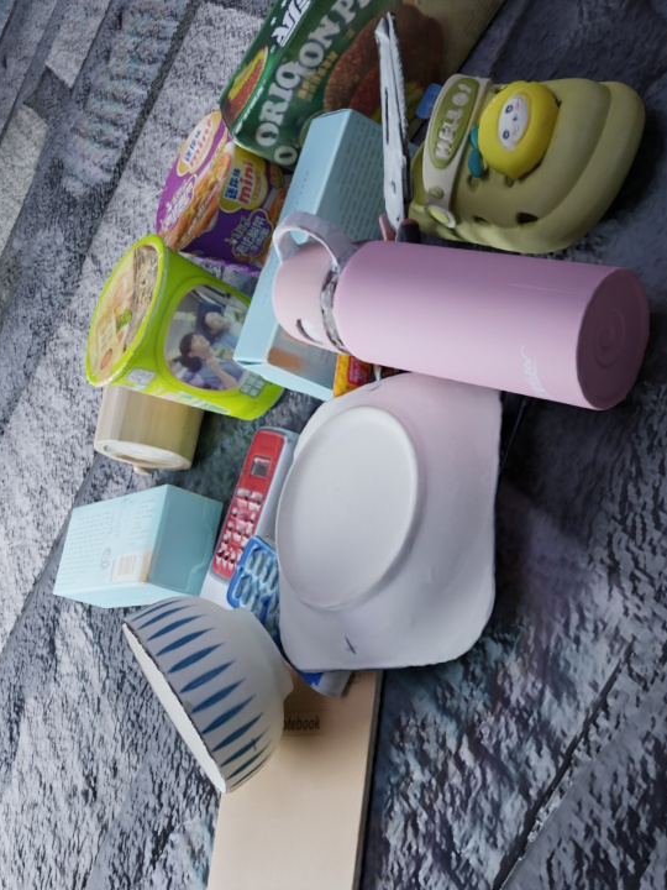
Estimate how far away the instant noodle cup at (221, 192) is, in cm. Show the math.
Edge pixels: (219, 111), (174, 250)
Actual span ≈ 10.8 cm
Apparent span = √((219 − 174)² + (250 − 111)²) = 146 px
Focal length ≈ 1130 px
Distance = focal length × actual span ÷ apparent span = 1130 × 10.8 ÷ 146 = 83.6 cm
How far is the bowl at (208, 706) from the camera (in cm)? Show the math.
Edge pixels: (149, 605), (254, 775)
Actual span ≈ 11.6 cm
Apparent span = √((254 − 149)² + (775 − 605)²) = 200 px
Distance = focal length × actual span ÷ apparent span = 1130 × 11.6 ÷ 200 = 65.5 cm
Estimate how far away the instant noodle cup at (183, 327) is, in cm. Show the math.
Edge pixels: (86, 344), (282, 389)
Actual span ≈ 14.3 cm
Apparent span = √((282 − 86)² + (389 − 344)²) = 201 px
Distance = focal length × actual span ÷ apparent span = 1130 × 14.3 ÷ 201 = 80.4 cm
